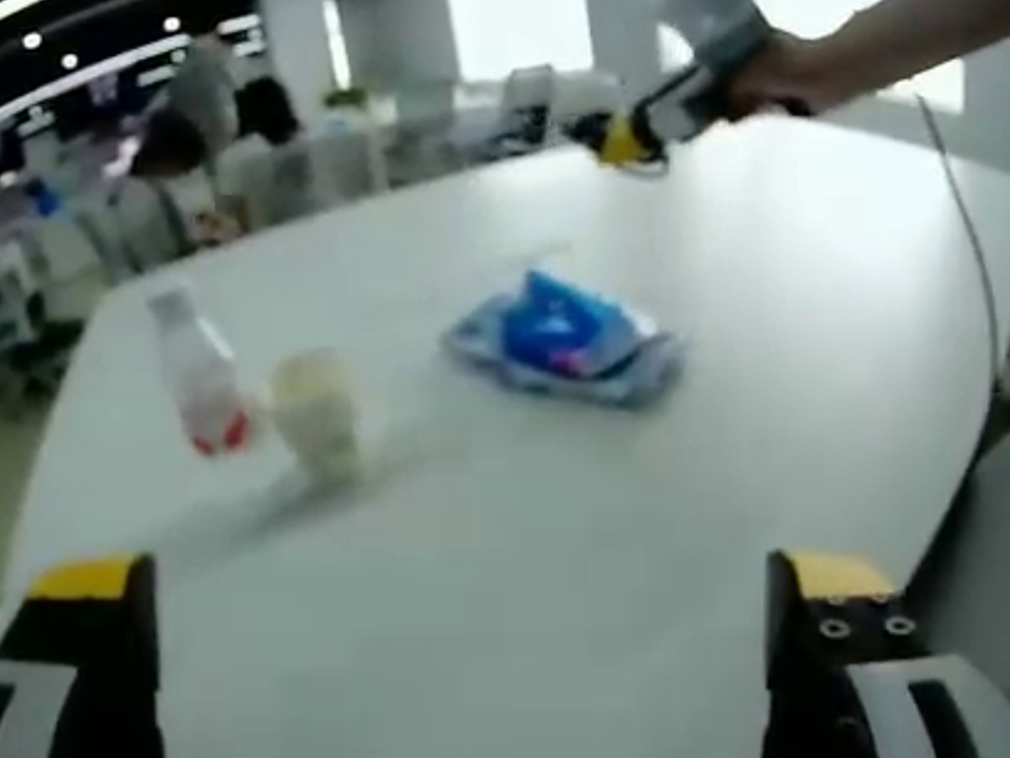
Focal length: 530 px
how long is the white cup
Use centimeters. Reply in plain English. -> Best guess, 9.7cm.
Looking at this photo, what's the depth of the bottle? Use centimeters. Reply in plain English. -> The bottle sits about 29.4cm away.
